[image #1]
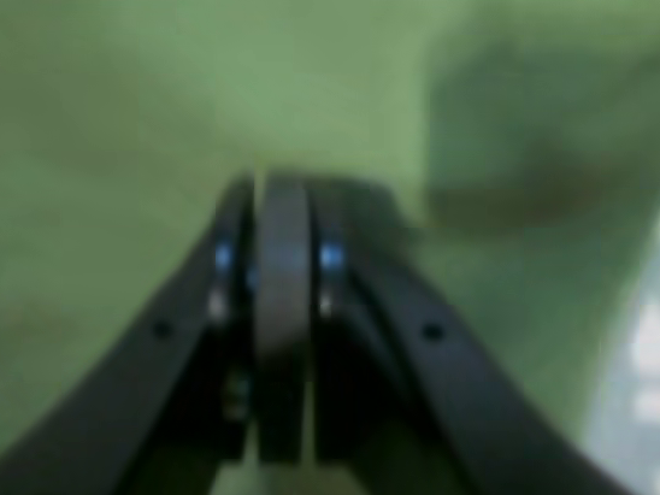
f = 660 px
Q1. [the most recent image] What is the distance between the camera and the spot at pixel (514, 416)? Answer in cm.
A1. 7.0

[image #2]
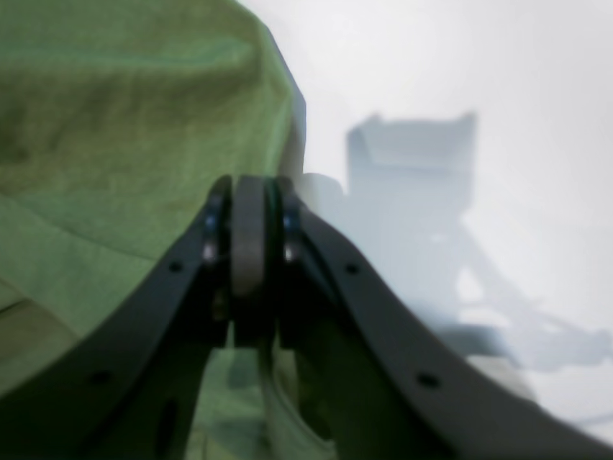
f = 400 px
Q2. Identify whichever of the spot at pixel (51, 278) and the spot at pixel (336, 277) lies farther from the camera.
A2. spot at pixel (51, 278)

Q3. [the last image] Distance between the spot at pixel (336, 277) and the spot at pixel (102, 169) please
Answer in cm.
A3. 11.7

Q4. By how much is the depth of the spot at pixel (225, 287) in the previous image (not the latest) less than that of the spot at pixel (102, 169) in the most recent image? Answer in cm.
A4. 6.0

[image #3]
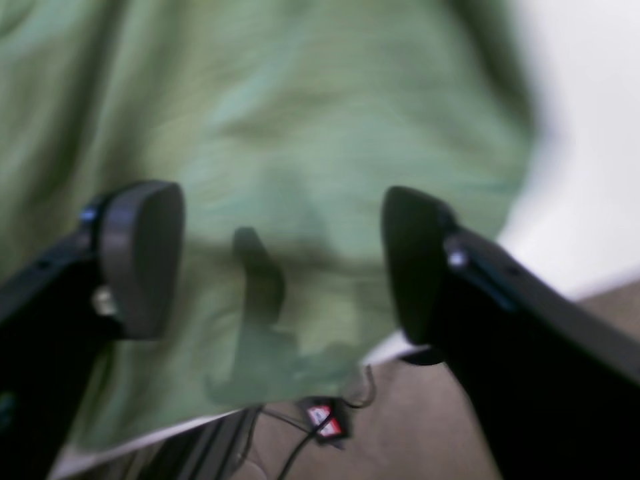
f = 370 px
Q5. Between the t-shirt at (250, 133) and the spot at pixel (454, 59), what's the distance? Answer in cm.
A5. 11.0

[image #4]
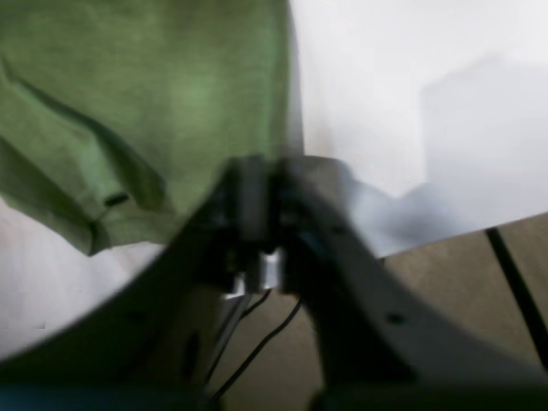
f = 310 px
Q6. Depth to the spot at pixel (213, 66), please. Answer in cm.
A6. 11.1

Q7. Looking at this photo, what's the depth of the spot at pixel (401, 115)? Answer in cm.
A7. 9.8

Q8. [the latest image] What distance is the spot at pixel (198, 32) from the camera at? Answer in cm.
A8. 10.9

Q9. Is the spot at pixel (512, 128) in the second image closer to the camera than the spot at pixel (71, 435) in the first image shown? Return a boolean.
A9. False

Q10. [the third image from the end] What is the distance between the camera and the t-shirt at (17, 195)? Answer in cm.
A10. 15.6

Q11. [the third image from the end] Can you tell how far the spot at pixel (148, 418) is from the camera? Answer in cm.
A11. 5.8

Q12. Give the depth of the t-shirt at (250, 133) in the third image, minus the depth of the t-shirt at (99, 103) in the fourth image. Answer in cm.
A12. 6.0

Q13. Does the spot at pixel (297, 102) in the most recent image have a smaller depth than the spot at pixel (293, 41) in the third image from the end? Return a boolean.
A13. True

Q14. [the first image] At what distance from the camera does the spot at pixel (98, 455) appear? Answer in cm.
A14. 6.2

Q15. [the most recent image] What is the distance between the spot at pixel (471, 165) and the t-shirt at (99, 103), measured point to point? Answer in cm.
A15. 14.7

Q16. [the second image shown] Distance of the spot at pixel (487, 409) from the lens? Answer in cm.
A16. 5.6

